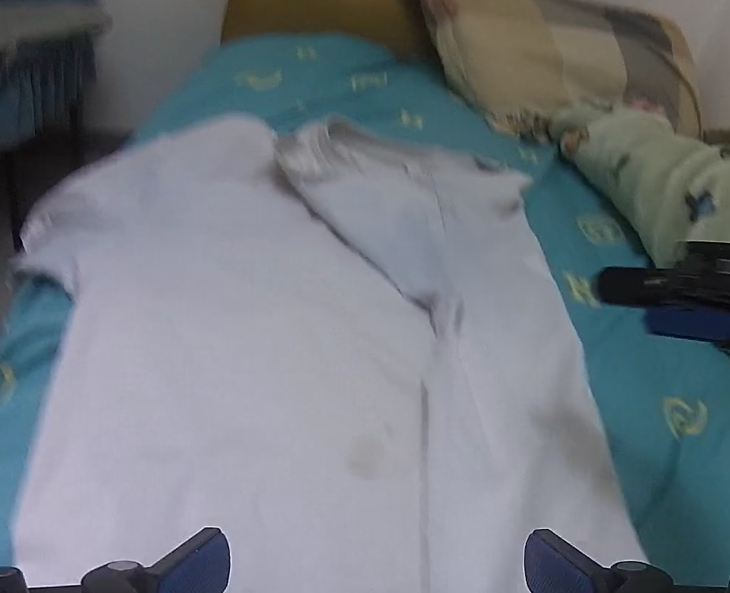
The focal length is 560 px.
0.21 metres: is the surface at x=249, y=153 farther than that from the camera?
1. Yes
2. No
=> 1.
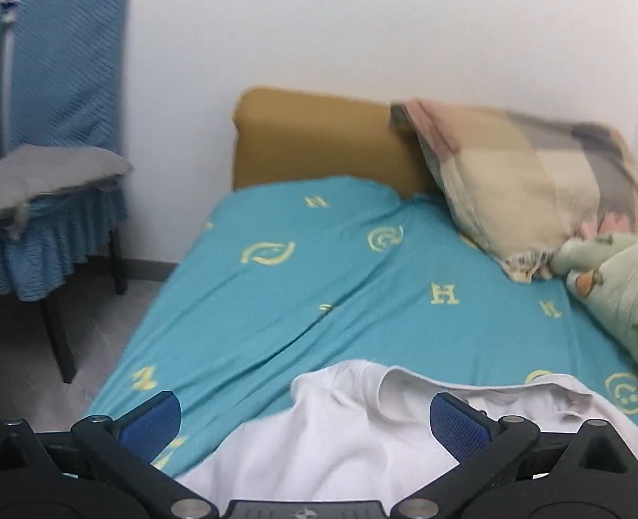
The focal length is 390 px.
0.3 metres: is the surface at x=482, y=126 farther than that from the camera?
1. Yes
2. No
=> 1.
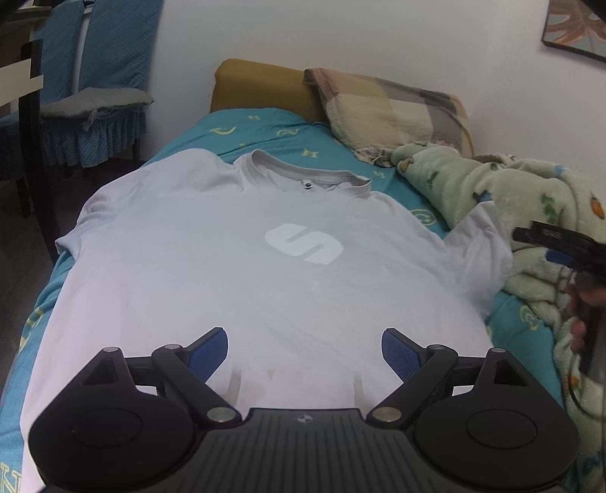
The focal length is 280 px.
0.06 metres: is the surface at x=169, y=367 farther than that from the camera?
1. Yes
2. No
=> 1.
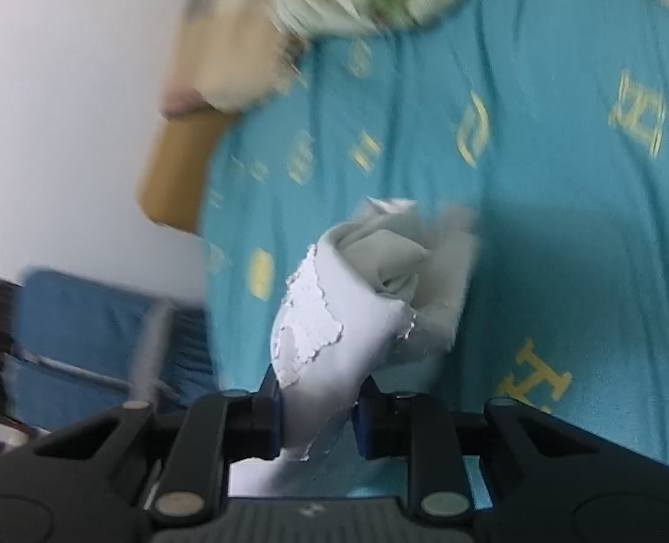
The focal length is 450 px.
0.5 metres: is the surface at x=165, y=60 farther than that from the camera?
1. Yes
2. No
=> 1.
